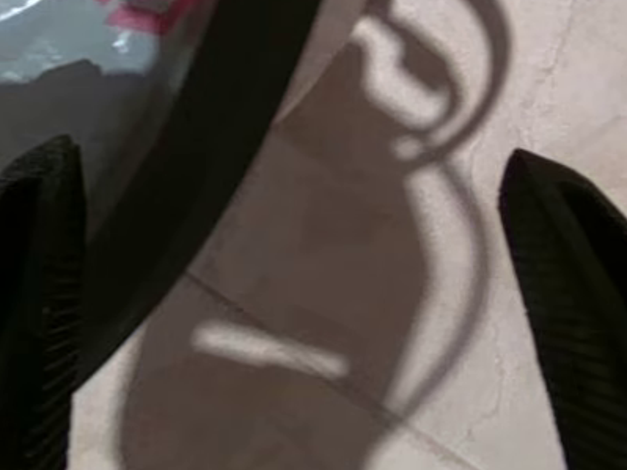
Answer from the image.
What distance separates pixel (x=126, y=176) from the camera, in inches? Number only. 5
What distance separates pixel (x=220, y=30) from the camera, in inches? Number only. 5
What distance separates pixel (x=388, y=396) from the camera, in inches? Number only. 19
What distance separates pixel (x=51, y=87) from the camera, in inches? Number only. 5
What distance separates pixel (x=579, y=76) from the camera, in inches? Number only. 16
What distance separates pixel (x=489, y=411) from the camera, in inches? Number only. 19
